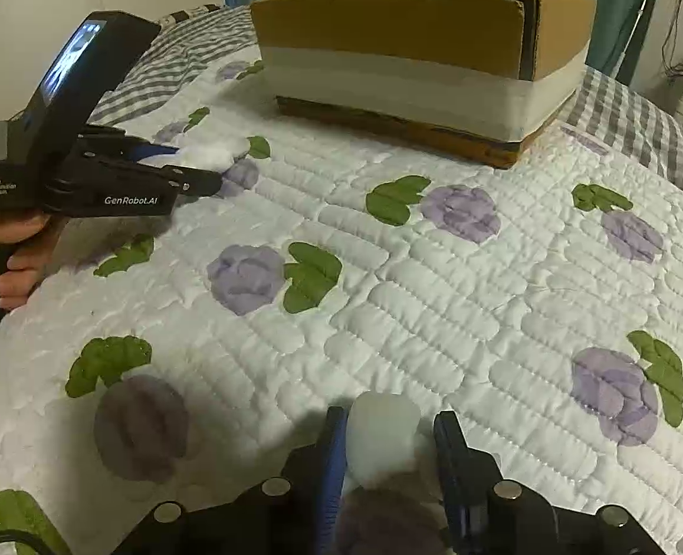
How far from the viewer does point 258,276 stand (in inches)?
6.92

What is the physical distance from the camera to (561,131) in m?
0.233

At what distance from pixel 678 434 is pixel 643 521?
0.043m

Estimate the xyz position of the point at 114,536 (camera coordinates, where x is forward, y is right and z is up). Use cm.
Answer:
(9.6, -9.7, -9.6)

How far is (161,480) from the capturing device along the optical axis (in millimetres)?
115

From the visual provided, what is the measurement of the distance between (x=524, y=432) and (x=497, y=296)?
0.207 ft

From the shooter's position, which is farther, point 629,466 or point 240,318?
point 240,318

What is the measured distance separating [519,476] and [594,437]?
3.6cm

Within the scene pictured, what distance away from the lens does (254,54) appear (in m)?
0.382

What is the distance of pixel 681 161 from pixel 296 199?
0.344 m

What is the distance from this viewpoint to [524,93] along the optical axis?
158 millimetres

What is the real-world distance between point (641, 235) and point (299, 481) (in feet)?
0.747

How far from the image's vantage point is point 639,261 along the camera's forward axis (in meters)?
0.157

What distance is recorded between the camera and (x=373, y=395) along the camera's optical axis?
0.127 meters

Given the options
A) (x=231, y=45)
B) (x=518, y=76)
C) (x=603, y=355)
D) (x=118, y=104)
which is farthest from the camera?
(x=231, y=45)

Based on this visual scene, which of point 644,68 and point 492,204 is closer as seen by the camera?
point 492,204

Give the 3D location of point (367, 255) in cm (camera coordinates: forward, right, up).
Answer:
(17.5, 1.2, 1.1)

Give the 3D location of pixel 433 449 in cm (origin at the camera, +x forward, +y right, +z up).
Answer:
(11.1, 3.0, -5.8)

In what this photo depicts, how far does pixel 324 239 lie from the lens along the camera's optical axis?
0.618 ft

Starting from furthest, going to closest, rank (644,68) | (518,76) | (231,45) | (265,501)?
1. (644,68)
2. (231,45)
3. (518,76)
4. (265,501)

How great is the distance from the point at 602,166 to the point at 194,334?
0.920 ft

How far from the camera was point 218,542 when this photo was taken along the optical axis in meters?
0.061
